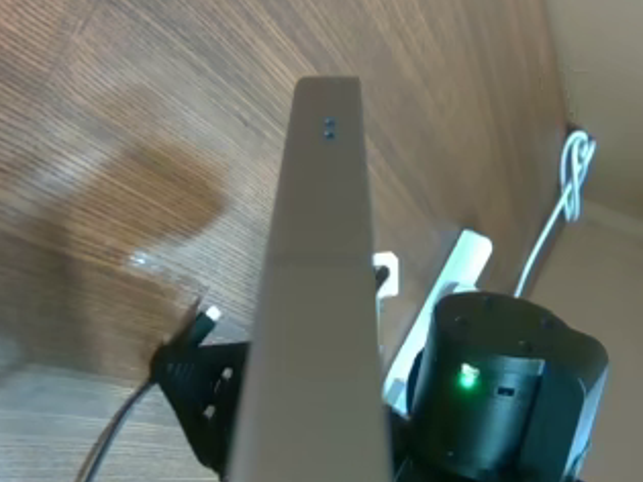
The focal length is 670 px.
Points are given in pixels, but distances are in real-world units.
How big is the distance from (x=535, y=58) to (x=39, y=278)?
555 millimetres

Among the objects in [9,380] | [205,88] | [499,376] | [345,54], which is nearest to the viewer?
[499,376]

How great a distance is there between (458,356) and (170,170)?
0.563ft

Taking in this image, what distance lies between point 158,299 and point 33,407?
3.27 inches

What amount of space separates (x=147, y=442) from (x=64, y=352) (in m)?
0.105

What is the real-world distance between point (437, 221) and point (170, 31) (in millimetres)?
385

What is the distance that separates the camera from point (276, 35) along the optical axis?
14.21 inches

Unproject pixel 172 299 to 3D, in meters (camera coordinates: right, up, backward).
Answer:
(-0.083, -0.033, -0.369)

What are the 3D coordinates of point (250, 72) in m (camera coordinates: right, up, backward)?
(-0.037, 0.087, -0.354)

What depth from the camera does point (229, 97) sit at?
1.144 ft

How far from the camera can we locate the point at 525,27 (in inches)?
24.70

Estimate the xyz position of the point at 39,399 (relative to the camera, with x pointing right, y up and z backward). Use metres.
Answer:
(-0.137, -0.077, -0.316)

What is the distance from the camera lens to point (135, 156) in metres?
0.312

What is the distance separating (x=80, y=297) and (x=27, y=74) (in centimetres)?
10.8

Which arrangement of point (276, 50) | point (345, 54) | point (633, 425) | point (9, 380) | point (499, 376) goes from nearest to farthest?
point (499, 376) → point (9, 380) → point (276, 50) → point (345, 54) → point (633, 425)

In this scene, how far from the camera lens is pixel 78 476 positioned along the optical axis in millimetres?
357

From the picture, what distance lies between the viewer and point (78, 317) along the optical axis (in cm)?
31.8

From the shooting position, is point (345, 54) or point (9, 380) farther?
point (345, 54)

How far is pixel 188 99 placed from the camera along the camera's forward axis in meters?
0.326

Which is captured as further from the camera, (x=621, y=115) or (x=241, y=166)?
(x=621, y=115)

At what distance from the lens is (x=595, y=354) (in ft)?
0.819

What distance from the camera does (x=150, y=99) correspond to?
30.7 cm

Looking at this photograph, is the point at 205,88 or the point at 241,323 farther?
the point at 241,323
